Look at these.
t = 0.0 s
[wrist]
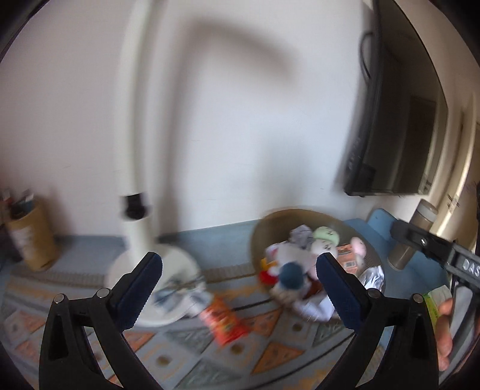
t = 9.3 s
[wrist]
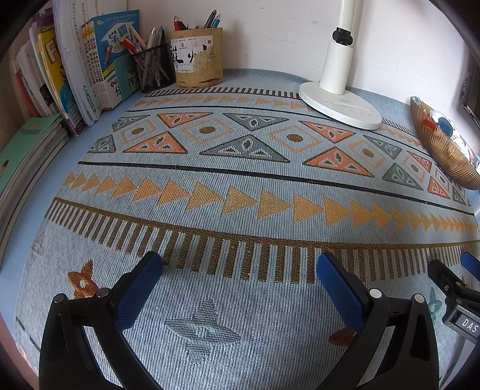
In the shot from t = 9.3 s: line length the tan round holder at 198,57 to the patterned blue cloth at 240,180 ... 0.25 metres
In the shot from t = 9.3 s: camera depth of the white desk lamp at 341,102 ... 0.23 metres
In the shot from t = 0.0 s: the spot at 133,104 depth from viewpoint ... 0.15 metres
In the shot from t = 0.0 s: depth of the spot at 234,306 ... 0.25 metres
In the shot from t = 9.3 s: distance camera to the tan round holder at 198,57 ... 0.24 metres
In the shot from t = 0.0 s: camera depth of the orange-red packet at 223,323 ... 0.20 metres
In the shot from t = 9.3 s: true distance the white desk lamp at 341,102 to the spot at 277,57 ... 0.17 metres
